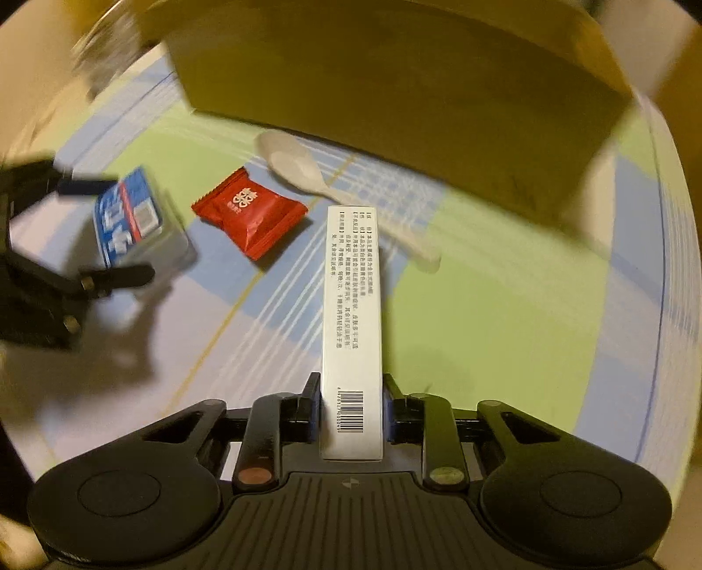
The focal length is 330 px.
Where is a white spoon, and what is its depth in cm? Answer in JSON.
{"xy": [288, 159], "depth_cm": 22.7}
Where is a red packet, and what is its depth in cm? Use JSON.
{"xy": [254, 216], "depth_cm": 18.9}
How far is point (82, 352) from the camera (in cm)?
17.5
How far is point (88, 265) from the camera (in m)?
0.197
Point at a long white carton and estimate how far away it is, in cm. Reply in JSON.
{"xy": [352, 361], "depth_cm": 12.7}
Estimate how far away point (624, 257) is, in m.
0.209
